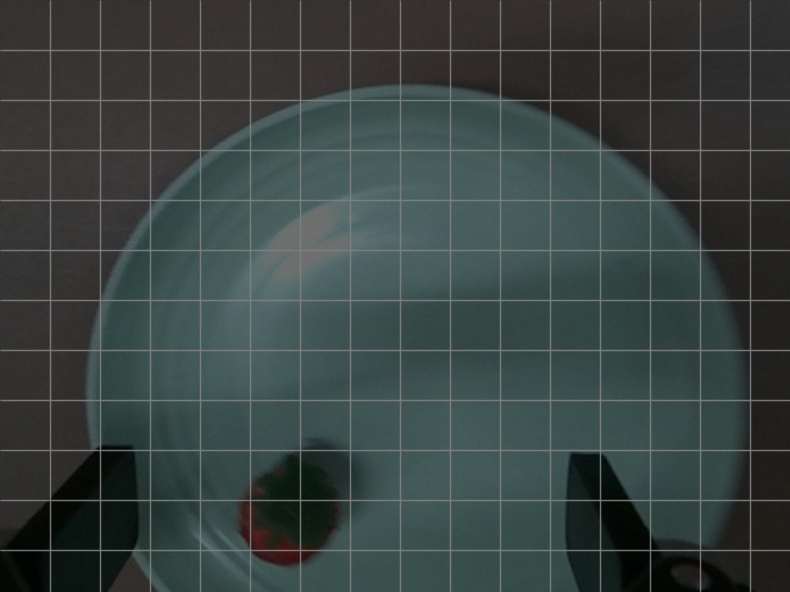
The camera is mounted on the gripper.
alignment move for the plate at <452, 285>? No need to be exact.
Right by 3 cm / up by 3 cm
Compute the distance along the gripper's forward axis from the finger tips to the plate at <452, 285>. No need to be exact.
Around 8 cm
